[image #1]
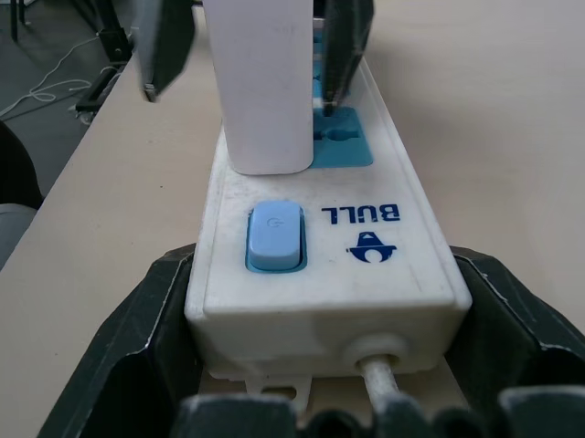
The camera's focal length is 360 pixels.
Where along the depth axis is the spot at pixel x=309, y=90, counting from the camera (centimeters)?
Approximately 8.4 cm.
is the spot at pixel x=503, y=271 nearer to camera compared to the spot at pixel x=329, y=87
Yes.
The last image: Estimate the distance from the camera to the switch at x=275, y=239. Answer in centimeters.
Approximately 7.4 cm.
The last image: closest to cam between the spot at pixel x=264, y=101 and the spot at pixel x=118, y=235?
The spot at pixel x=264, y=101.
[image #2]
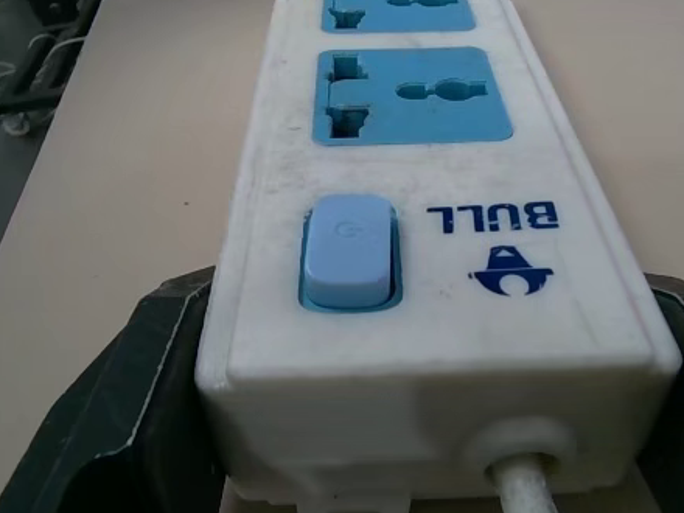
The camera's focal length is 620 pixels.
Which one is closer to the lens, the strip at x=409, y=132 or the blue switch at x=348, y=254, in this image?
The blue switch.
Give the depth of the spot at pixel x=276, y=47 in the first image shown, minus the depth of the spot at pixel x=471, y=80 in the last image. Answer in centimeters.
-3.4 cm.
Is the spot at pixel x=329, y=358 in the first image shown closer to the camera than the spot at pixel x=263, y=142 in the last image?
Yes.
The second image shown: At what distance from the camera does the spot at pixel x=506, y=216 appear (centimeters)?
Approximately 8.1 cm.
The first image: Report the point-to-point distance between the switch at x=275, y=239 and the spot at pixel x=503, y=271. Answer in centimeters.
Approximately 4.6 cm.
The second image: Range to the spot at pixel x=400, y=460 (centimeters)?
Approximately 7.8 cm.
